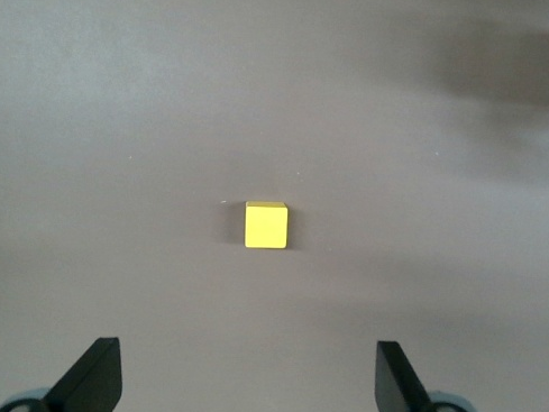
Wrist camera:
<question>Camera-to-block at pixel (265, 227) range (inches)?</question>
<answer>20.6 inches or so.</answer>
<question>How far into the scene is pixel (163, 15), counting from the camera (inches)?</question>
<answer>Roughly 20.9 inches.</answer>
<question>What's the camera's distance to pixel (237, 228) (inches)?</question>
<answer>It's roughly 22.4 inches from the lens.</answer>
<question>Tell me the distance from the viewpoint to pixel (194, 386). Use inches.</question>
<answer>Estimated at 23.5 inches.</answer>
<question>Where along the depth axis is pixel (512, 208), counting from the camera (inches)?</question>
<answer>22.4 inches or so.</answer>
